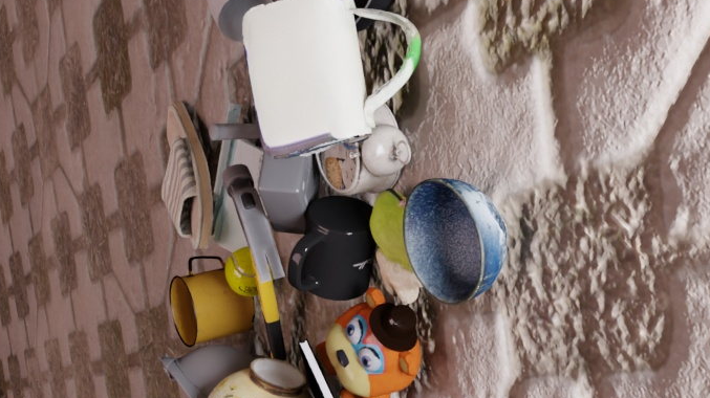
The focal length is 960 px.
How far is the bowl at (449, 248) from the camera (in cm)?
86.3
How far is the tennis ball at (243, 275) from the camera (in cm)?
126.7
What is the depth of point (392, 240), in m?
0.949
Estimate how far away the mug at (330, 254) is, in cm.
103.1
